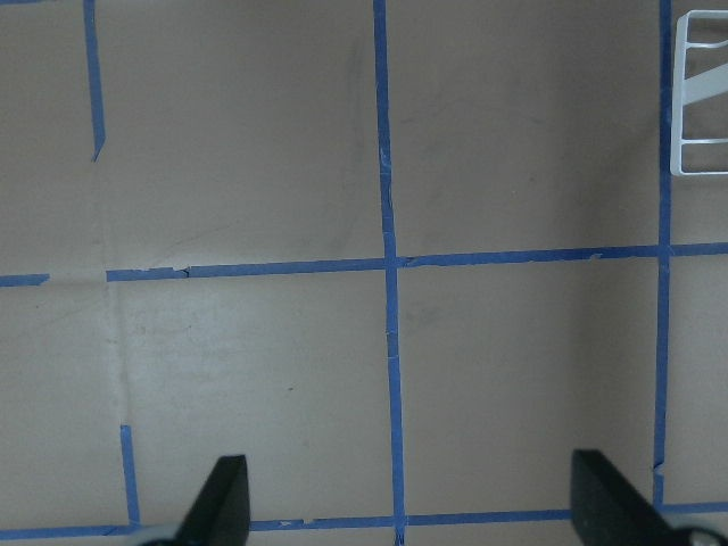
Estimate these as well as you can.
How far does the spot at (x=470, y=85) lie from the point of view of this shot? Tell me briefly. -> Close to 44.3 cm.
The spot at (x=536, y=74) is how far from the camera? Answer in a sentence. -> It's roughly 44.1 cm from the lens.
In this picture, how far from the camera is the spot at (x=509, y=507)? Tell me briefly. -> About 48.6 cm.
